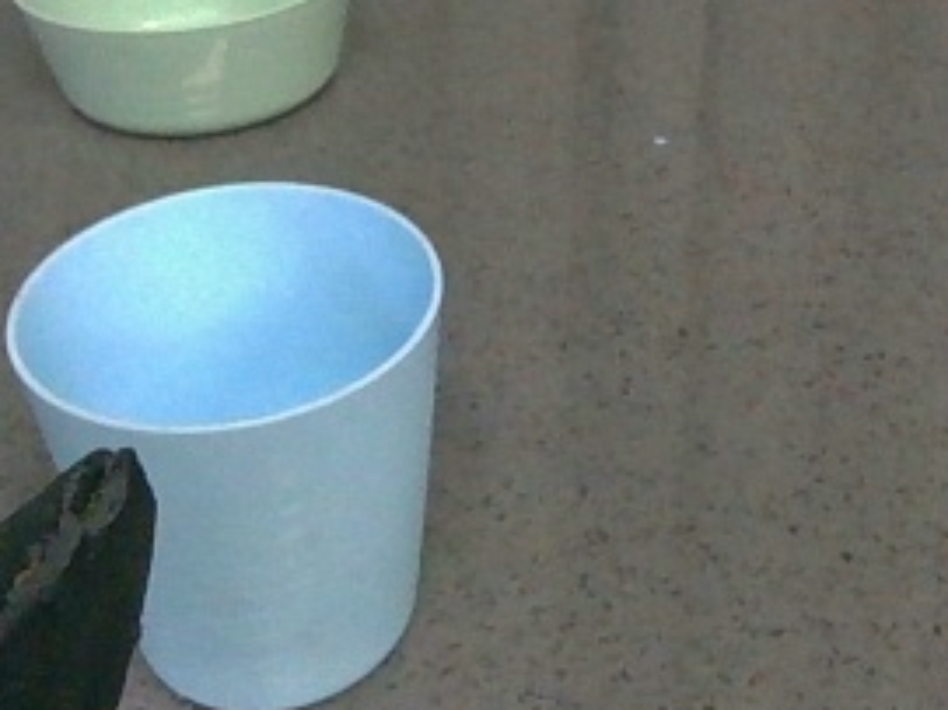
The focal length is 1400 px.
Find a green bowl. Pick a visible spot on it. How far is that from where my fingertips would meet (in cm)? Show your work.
Where the fingertips would meet: pixel (670, 476), depth ~ 10.0 cm
Green bowl: pixel (190, 50), depth ~ 44.4 cm
Forward = object depth - fingertip depth = 44.4 - 10.0 = 34.4 cm
Right of the fingertips ~ -12.6 cm
Down from the fingertips ~ -5.9 cm
Straight-line distance = sqrt(forward**2 + right**2 + down**2) = sqrt(34.4**2 + (-12.6)**2 + (-5.9)**2) = 37.1 cm
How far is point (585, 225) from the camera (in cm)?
42.3
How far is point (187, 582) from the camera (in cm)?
24.2
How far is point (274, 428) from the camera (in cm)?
22.1
